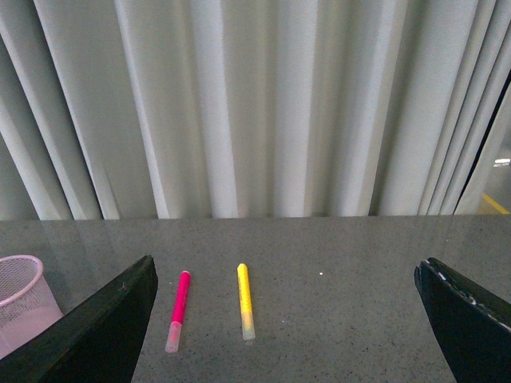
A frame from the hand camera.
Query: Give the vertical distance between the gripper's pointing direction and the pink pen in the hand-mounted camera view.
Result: down 286 millimetres
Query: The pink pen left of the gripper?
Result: yes
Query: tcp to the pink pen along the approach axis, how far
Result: 229 millimetres
